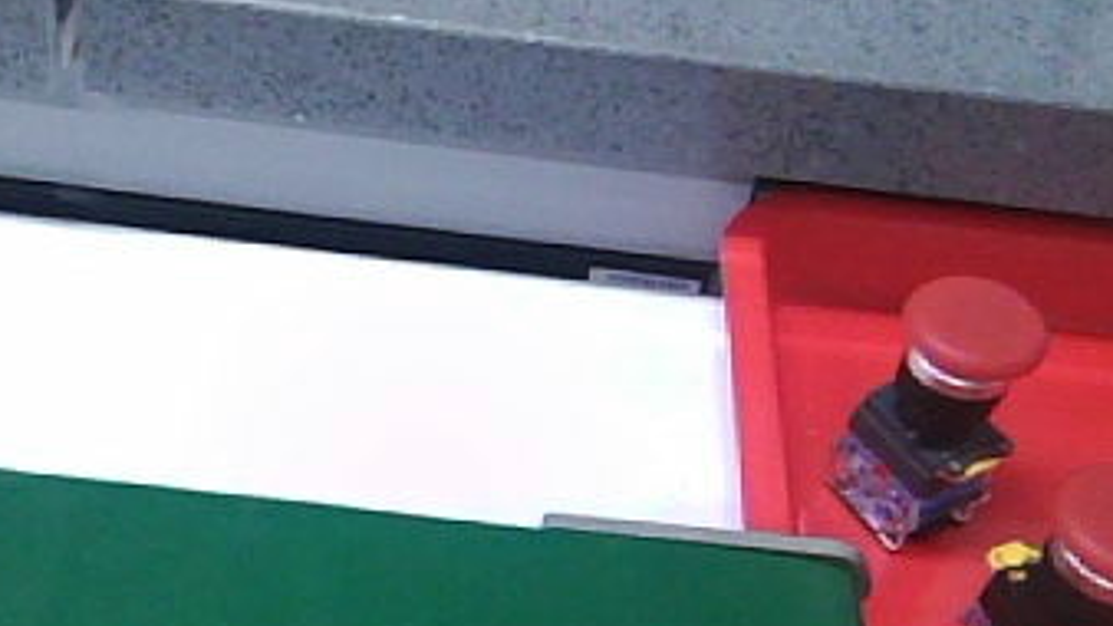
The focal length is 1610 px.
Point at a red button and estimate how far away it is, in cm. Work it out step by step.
Pixel: (973, 327)
Opposite edges: (914, 295), (1034, 364)
Span in pixels = √((1034 − 914)² + (364 − 295)²) = 138 px
Physical span ≈ 3.6 cm
Depth = focal length × physical span ÷ span in pixels = 1610 × 3.6 ÷ 138 = 42.0 cm
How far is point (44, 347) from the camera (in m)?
0.52
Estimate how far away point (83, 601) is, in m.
0.36
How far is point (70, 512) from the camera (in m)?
0.38
